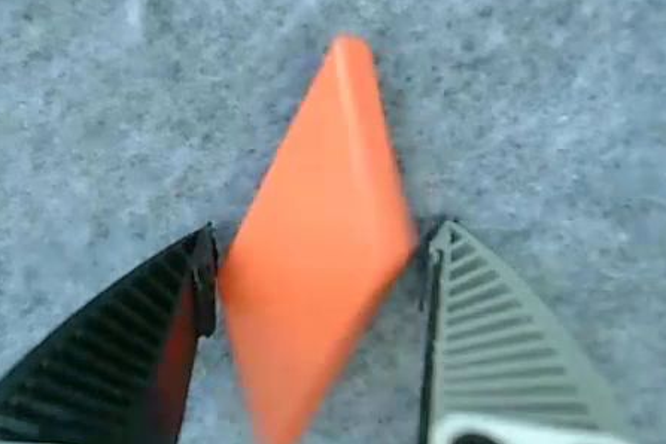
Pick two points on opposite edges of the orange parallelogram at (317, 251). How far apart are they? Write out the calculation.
Physical size ≈ 2.7 cm
Edges: (246, 215), (388, 287)
Apparent size = √((388 − 246)² + (287 − 215)²) = 159 px
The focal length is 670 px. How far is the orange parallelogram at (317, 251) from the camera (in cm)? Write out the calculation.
Distance from the camera = focal length × physical size / apparent size = 670 × 2.7 / 159 = 11.4 cm
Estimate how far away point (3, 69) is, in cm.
11.0
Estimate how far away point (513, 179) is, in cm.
11.4
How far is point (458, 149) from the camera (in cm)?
11.2
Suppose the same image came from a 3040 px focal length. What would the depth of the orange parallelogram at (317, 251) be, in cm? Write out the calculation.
Distance from the camera = focal length × physical size / apparent size = 3040 × 2.7 / 159 = 51.6 cm
